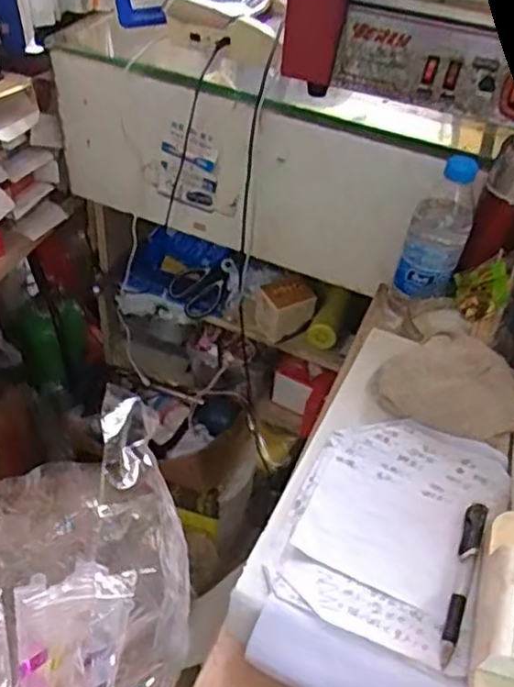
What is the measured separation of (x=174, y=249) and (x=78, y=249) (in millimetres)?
436

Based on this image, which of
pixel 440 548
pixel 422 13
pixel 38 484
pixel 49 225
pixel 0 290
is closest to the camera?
pixel 38 484

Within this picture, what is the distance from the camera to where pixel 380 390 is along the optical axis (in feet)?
2.046

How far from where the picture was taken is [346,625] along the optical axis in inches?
18.68

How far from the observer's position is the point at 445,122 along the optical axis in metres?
0.804

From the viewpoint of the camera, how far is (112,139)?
990 mm

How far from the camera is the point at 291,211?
92.9cm

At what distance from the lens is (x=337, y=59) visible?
2.665 feet

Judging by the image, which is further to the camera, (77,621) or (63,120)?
(63,120)

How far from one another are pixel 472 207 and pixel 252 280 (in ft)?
1.628

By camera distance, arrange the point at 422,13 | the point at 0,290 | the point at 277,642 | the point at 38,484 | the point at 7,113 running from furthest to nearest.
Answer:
the point at 0,290 > the point at 7,113 > the point at 422,13 > the point at 277,642 > the point at 38,484

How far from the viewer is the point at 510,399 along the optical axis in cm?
60.6

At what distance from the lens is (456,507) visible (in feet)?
1.832

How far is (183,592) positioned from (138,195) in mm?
791

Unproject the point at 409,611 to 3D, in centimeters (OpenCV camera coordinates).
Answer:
(11.1, 19.6, 48.9)

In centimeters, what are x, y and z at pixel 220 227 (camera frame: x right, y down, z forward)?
(-5.5, -17.2, 99.2)

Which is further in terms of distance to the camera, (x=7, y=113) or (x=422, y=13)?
(x=7, y=113)

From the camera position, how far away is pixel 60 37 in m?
0.950

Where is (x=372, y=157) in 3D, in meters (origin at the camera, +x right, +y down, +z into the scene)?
(0.146, -0.237, 0.869)

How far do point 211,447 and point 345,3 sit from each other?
77.5 centimetres

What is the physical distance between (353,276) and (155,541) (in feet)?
2.244

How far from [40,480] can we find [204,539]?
1.001m

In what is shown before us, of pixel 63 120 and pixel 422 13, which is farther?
pixel 63 120
